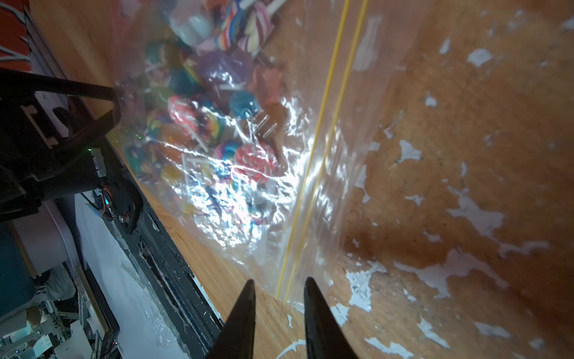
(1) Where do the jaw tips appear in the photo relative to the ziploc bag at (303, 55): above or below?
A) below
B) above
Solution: A) below
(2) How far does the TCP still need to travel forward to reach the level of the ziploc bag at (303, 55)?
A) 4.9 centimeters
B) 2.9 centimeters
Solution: A) 4.9 centimeters
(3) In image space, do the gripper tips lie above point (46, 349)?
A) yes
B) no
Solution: A) yes
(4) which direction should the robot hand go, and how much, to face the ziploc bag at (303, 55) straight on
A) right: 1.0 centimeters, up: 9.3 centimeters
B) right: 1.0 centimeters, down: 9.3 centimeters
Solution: A) right: 1.0 centimeters, up: 9.3 centimeters
